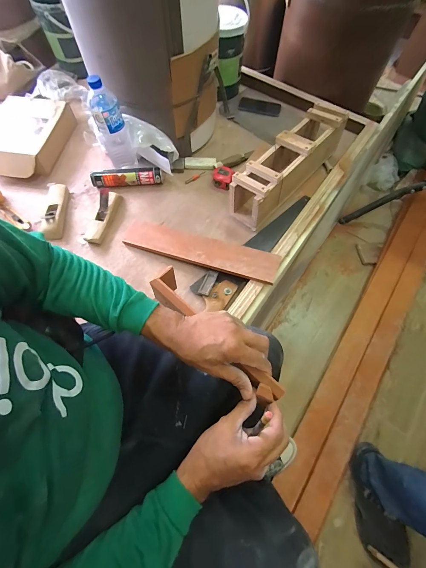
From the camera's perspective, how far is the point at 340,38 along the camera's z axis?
0.81 meters

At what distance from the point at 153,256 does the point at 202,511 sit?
546mm

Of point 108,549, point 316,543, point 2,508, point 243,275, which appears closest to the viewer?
point 2,508

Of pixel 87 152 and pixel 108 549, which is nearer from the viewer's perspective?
pixel 108 549

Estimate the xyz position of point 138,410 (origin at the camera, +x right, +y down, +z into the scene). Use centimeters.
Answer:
(-12.3, 20.9, 43.1)

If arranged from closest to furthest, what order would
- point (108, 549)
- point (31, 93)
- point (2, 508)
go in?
point (2, 508) → point (108, 549) → point (31, 93)

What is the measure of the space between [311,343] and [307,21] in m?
1.05

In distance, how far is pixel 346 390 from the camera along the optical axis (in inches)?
33.83

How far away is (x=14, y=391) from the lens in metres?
0.23

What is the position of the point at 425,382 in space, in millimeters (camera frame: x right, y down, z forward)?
(725, 337, 891)

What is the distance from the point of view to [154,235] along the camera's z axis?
2.383 feet

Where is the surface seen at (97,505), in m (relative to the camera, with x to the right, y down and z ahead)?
(-0.154, 0.294, 0.346)

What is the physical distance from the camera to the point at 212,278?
675 mm

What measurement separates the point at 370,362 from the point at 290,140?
0.74 m

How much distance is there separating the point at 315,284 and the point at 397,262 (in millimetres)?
332

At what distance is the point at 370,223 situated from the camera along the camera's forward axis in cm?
115.4

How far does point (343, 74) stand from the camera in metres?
0.90

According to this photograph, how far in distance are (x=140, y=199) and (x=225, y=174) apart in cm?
27.2

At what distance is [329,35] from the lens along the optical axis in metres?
0.81

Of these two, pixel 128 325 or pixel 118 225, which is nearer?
pixel 128 325

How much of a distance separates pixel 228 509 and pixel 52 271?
1.337 feet

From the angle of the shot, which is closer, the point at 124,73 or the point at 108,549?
the point at 108,549

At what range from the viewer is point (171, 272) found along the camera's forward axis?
49.2 cm
